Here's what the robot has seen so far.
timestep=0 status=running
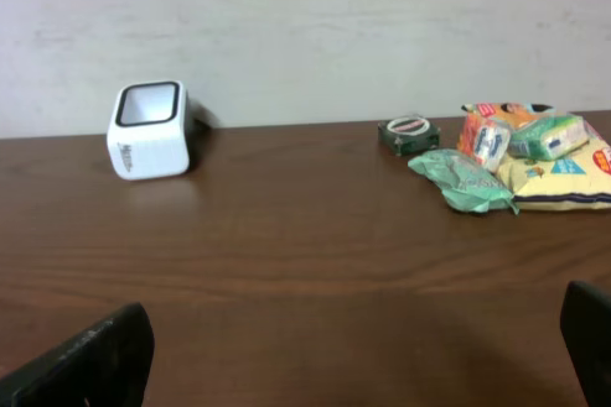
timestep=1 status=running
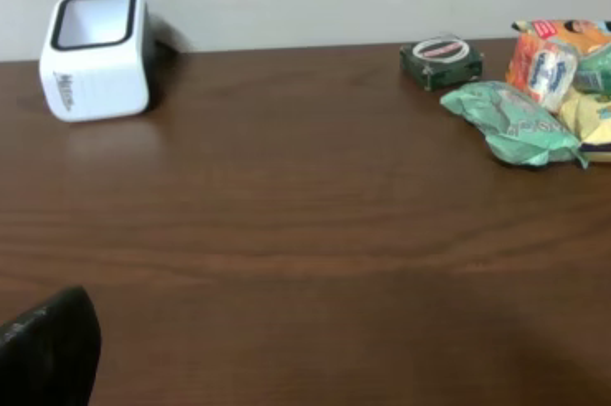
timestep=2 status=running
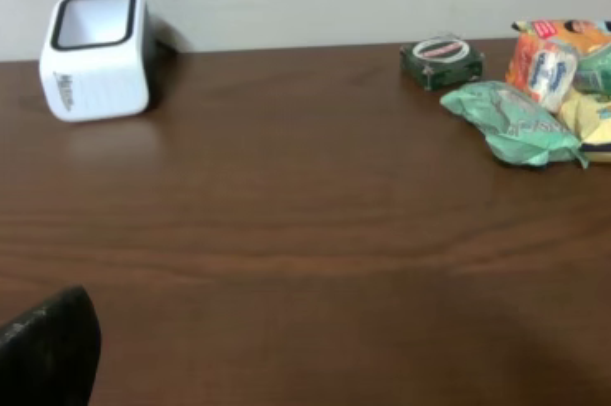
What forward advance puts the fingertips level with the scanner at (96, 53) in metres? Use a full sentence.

Only counting the approach direction, the scanner at (96, 53) is forward of the fingertip plane by 0.367 m.

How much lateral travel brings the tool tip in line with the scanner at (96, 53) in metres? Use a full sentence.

In the left-right direction, the scanner at (96, 53) is displaced from the claw by 0.224 m left.

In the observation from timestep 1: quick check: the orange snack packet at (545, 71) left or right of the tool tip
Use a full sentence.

The orange snack packet at (545, 71) lies to the gripper's right.

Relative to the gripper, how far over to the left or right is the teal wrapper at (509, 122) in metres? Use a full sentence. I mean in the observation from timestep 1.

The lateral shift required before the jaws line up with the teal wrapper at (509, 122) is 0.114 m right.

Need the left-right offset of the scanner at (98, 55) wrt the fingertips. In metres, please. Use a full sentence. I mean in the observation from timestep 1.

Measured left/right from the fingertips, the scanner at (98, 55) sits 0.222 m left.

